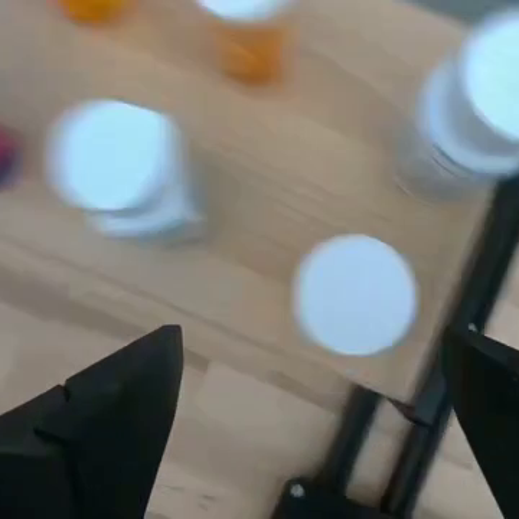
The gripper's remaining advance to be level with the white bottle at pixel (505, 100) is 7.0 centimeters.
I need to move sideways to line up with the small bottle at pixel (121, 178), and the move is 6.2 centimeters to the left.
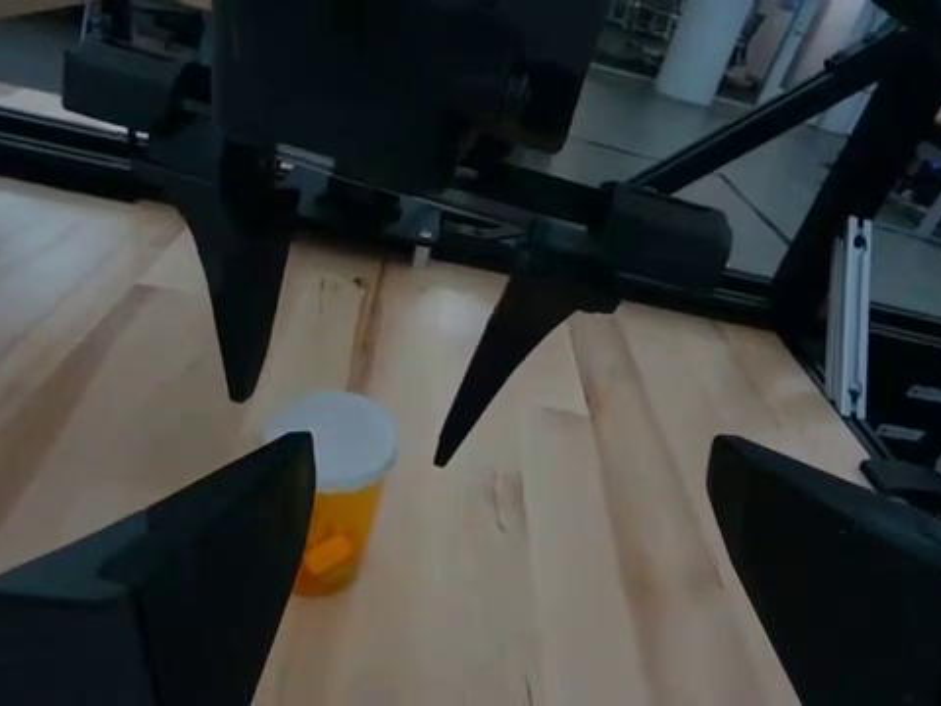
The gripper's remaining advance to be level with the white cap is 10.5 centimeters.
I need to move sideways to line up with the white cap, and the move is 5.2 centimeters to the left.
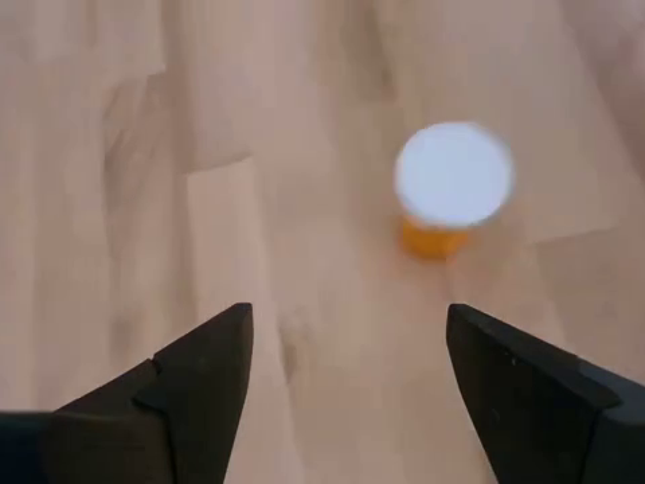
The gripper's remaining advance to be level with the white cap is 7.8 centimeters.
I need to move sideways to line up with the white cap, and the move is 4.6 centimeters to the right.
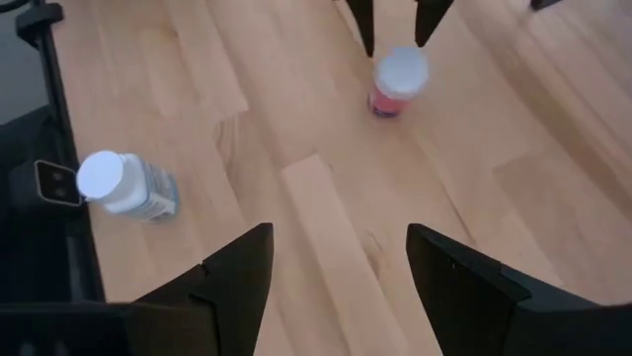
The gripper's remaining advance to be level with the small bottle at pixel (123, 183) is 13.4 centimeters.
I need to move sideways to line up with the white cap at pixel (100, 174), and the move is 17.4 centimeters to the left.
